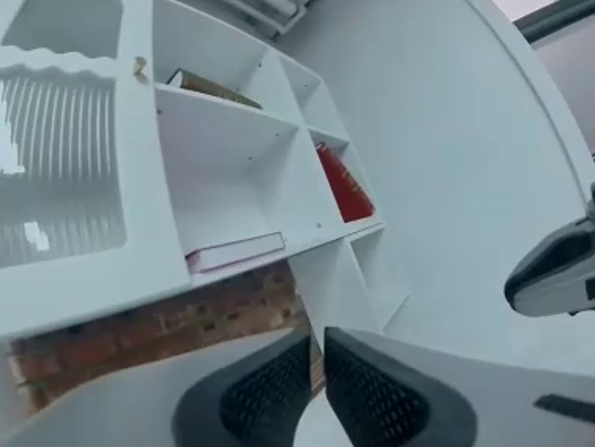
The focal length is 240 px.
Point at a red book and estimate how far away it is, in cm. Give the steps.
Location: (354, 204)
Opposite edges: (335, 153), (360, 218)
Apparent size = sqrt((360 - 335)**2 + (218 - 153)**2) = 70 px
True size ~ 21.5 cm
Depth = focal length * true size / apparent size = 240 * 21.5 / 70 = 73.7 cm
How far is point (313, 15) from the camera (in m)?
1.250
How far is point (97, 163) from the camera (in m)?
0.220
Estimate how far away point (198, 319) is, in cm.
52.6
